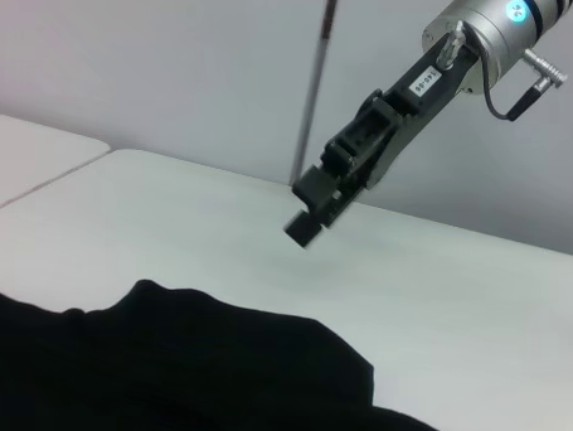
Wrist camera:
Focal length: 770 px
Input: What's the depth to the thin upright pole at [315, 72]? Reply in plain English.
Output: The thin upright pole at [315, 72] has a depth from the camera of 796 mm.
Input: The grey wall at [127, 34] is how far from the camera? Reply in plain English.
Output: Seen from the camera, the grey wall at [127, 34] lies at a depth of 822 mm.
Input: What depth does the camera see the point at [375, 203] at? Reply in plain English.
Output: The range from the camera to the point at [375, 203] is 825 mm.
